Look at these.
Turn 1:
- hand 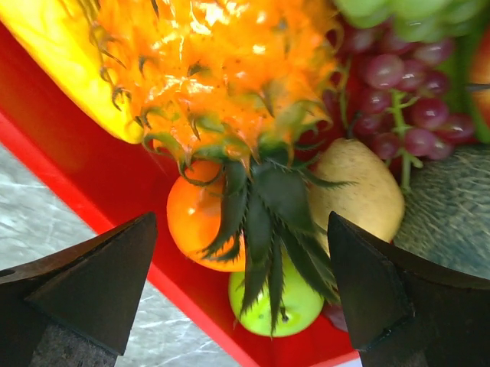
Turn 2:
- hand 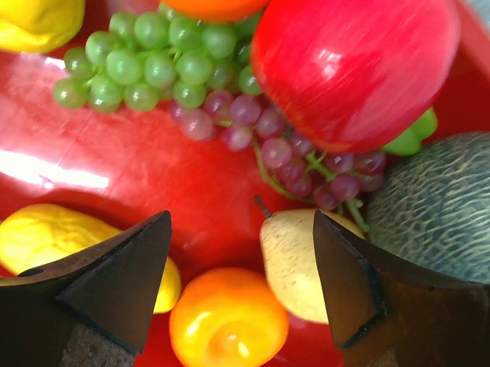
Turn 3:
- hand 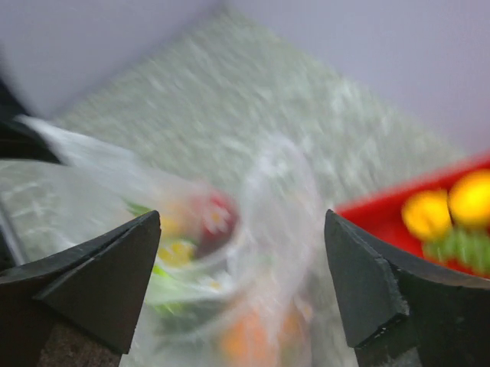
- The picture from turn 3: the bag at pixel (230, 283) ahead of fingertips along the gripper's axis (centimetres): 4
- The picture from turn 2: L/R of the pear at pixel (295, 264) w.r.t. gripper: right
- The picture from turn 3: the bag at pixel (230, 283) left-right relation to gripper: left
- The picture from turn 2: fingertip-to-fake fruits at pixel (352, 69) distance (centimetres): 8
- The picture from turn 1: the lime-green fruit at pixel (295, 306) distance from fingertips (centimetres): 11
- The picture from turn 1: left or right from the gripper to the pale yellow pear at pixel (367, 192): right
